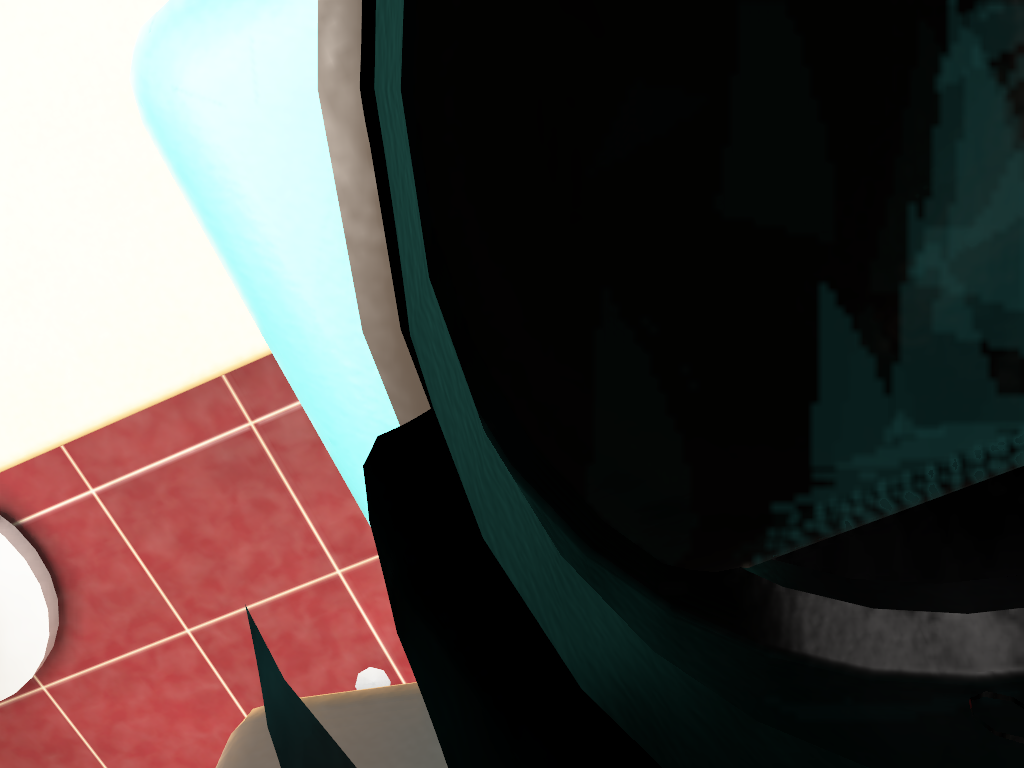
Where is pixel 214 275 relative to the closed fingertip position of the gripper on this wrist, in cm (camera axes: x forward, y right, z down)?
(25.9, -16.3, -7.8)

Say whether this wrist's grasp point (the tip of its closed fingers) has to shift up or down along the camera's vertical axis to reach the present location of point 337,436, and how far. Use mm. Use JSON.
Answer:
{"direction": "up", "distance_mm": 17}

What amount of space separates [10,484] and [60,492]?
0.262 ft

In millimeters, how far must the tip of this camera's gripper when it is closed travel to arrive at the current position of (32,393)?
394

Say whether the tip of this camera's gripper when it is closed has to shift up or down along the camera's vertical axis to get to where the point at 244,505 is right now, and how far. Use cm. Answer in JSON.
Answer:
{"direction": "down", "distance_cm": 18.1}

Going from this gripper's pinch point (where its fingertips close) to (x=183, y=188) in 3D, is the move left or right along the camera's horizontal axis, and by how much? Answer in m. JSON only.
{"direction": "left", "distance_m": 0.018}

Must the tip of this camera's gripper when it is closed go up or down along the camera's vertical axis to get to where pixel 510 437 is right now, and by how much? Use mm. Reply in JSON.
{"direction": "up", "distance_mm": 17}

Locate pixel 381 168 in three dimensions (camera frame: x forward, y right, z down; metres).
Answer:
(0.024, -0.004, -0.006)

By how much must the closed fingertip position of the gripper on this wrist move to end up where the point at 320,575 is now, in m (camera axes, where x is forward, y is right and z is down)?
(1.177, -0.329, 0.307)

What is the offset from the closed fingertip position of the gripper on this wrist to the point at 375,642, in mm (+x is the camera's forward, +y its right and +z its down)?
(1222, -243, 436)

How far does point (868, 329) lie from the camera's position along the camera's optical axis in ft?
0.13

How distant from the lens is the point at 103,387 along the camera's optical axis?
17.61 inches

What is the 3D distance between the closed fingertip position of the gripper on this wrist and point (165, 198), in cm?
32.8

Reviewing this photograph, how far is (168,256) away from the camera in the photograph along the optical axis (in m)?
0.42

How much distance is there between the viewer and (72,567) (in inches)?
52.66

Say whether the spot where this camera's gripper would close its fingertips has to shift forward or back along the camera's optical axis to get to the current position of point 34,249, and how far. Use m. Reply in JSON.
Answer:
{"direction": "forward", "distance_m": 0.254}

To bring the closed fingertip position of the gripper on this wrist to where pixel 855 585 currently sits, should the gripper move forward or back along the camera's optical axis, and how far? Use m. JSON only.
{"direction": "back", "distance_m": 0.120}

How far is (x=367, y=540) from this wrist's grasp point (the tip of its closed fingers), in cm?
120.5

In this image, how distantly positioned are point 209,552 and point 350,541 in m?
0.24
